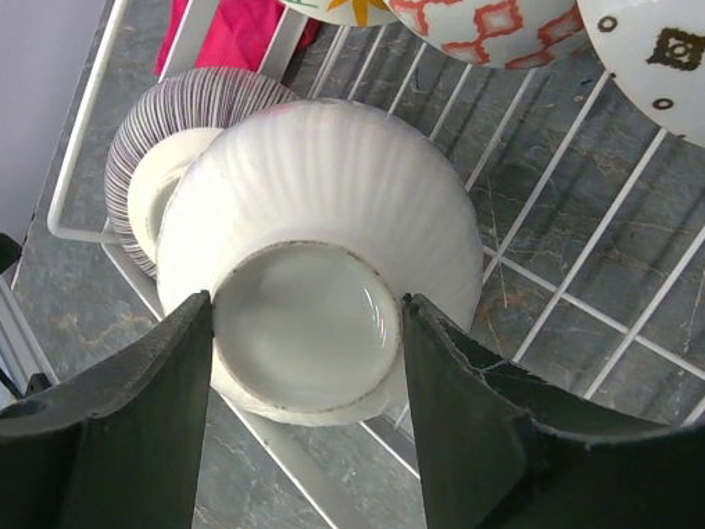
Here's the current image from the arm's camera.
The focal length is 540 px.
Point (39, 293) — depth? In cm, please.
Approx. 55.1 cm.
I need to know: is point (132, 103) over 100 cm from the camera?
No.
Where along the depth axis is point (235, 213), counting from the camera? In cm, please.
Approx. 15.1 cm.
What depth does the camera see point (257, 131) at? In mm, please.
Approx. 161 mm.
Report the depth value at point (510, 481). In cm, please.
Approx. 7.1 cm.
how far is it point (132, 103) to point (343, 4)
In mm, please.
Approx. 312 mm.
